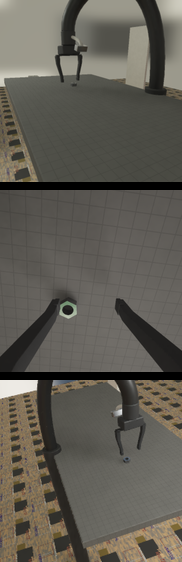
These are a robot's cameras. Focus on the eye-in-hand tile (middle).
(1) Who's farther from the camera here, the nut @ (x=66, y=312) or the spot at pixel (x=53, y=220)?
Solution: I'd go with the nut @ (x=66, y=312).
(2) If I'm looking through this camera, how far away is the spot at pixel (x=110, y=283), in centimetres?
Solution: Estimated at 17.4 centimetres.
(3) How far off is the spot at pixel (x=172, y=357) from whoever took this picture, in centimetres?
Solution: The spot at pixel (x=172, y=357) sits about 7.9 centimetres away.
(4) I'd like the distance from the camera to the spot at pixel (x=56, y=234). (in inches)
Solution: Around 5.9 inches.
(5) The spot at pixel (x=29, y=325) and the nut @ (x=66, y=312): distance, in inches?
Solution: Around 2.8 inches.
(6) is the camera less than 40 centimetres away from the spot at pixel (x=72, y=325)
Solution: yes
